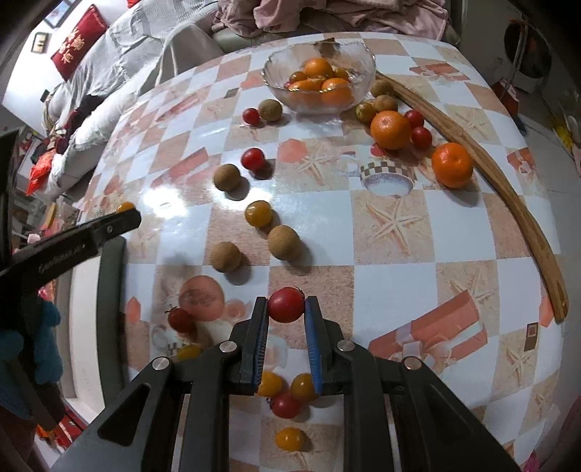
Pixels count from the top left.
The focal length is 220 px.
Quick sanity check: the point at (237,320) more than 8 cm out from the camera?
Yes
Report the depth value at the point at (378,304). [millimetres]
Around 147 mm
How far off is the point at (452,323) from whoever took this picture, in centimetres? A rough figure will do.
Around 13 cm
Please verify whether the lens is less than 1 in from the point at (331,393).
No
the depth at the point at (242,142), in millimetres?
Around 226 mm
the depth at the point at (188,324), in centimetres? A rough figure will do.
Around 17 cm
